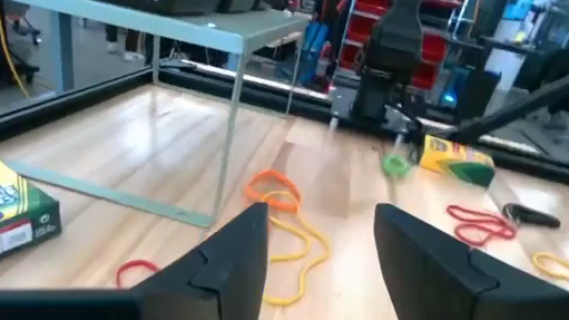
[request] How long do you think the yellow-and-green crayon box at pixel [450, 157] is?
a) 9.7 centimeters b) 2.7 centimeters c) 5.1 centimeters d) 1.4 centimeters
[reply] a
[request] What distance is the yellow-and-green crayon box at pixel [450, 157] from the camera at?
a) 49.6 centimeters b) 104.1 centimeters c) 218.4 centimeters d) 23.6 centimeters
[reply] a
